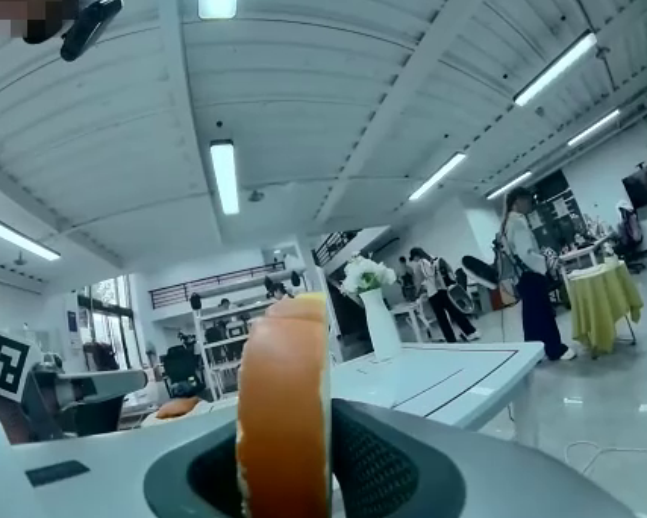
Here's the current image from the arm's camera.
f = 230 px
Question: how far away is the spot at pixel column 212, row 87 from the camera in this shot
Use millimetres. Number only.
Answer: 1586

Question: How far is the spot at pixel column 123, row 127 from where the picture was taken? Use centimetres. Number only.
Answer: 148.3

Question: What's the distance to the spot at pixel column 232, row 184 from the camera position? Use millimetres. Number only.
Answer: 2295

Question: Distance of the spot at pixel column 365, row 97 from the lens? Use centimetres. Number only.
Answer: 219.6

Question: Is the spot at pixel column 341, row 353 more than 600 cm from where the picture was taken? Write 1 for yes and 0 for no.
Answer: 0

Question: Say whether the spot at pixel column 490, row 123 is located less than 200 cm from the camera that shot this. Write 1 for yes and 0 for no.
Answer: 0

